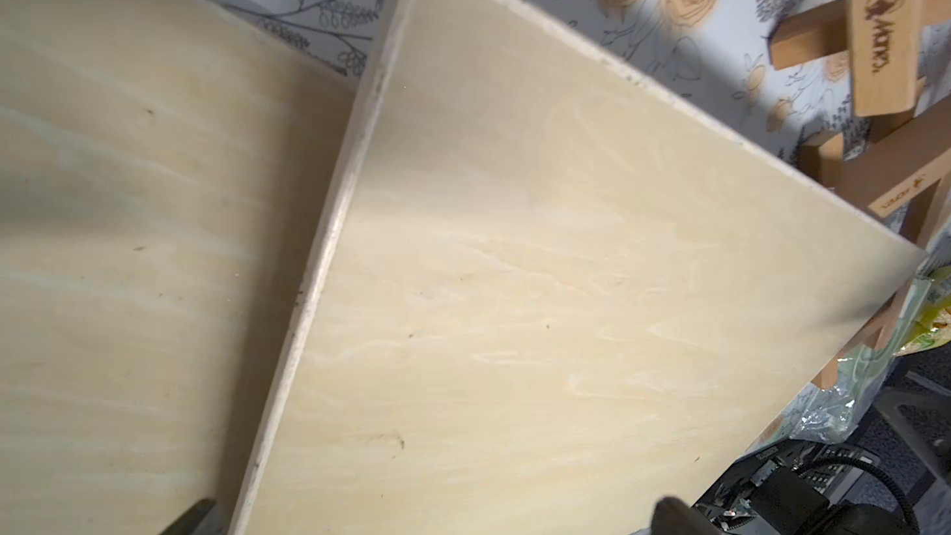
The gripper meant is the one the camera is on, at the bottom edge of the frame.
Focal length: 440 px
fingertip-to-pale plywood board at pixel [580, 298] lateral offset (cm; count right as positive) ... +5.6
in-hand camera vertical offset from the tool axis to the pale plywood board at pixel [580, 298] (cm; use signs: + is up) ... +0.2
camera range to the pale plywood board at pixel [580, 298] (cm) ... 16.9
